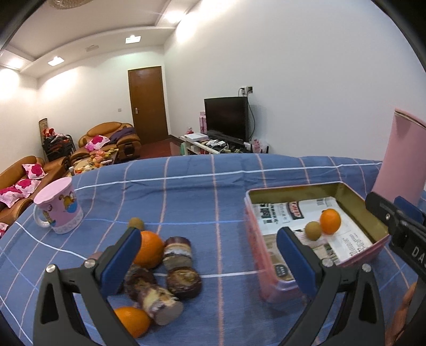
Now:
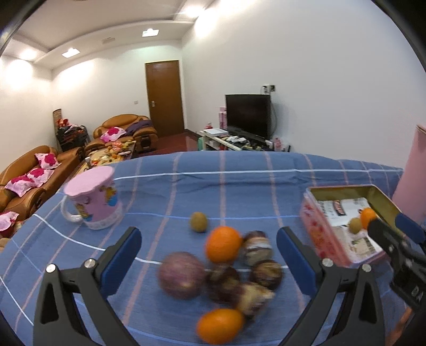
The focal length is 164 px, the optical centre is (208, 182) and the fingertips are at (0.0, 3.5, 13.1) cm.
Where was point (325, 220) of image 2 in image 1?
[257, 227]
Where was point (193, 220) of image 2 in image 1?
[129, 225]
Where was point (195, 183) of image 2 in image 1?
[141, 190]
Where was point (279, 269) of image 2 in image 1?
[195, 278]
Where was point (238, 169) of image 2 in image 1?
[181, 174]
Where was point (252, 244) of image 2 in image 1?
[168, 250]
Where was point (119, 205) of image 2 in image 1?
[79, 212]
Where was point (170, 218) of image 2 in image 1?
[115, 223]
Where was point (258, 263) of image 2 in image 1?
[174, 269]
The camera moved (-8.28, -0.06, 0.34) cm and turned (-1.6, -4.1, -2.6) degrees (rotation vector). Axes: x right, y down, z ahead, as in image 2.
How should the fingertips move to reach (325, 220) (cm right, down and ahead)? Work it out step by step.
In image 1: (257, 227)
Lens distortion: too large to triangulate
Depth ≈ 15.9 cm
Right of the camera ≈ 14.4 cm
Down from the camera ≈ 4.7 cm
Offset = (right, down, depth) - fingertips = (14.4, 4.7, 15.9) - (0.0, 3.5, 13.1) = (14.4, 1.2, 2.8) cm
Would closing now pinch that exact spot? no
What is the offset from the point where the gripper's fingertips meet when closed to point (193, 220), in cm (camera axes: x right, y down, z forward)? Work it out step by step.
In image 1: (129, 225)
Lens distortion: too large to triangulate
Depth ≈ 22.4 cm
Right of the camera ≈ -2.0 cm
Down from the camera ≈ 5.4 cm
Offset = (right, down, depth) - fingertips = (-2.0, 5.4, 22.4) - (0.0, 3.5, 13.1) = (-2.0, 1.9, 9.3) cm
Would closing now pinch that exact spot? no
